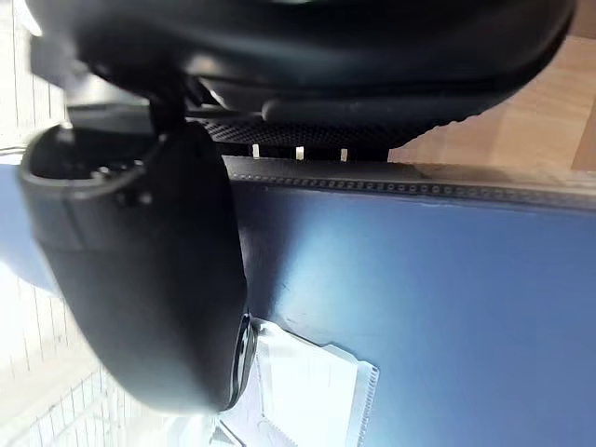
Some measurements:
Find the real distance, not the image one, between the point at x=141, y=331 and the point at x=273, y=412. No need to be exact. 7 cm
Find the real distance, not the image one, between the point at x=418, y=107 and the point at x=316, y=229. No need to be exact. 4 cm
Find the real distance, not the image one, between the point at x=424, y=239 and the point at x=321, y=228. No need to be exact. 2 cm
For this image, determine the depth of the point at x=424, y=239. No need to be exact. 6 cm
Say the depth of the point at x=418, y=107. No need to be exact. 6 cm
For the point at x=273, y=412 and the point at x=211, y=229, whose distance to the camera is larger? the point at x=273, y=412
Looking at this photo, what's the depth of the point at x=316, y=229? No need to be exact. 7 cm
